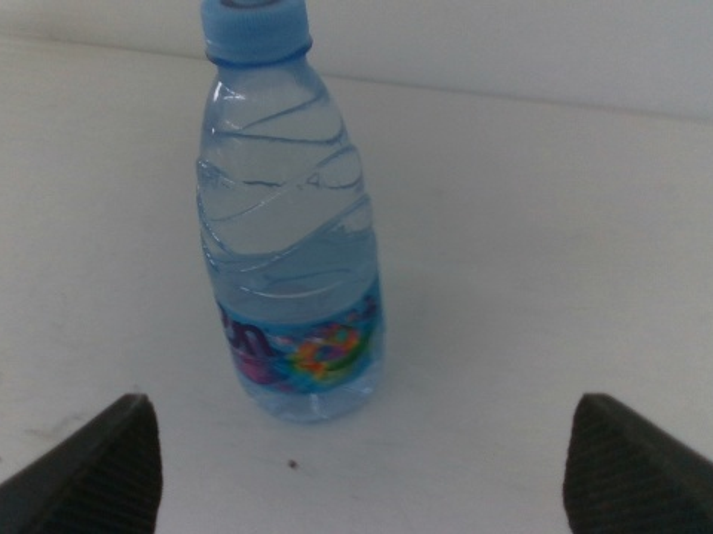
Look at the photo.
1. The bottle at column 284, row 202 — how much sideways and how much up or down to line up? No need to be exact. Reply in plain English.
It needs 2 centimeters to the left and 2 centimeters up.
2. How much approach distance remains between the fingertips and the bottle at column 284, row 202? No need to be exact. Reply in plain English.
That'd be 11 centimeters.
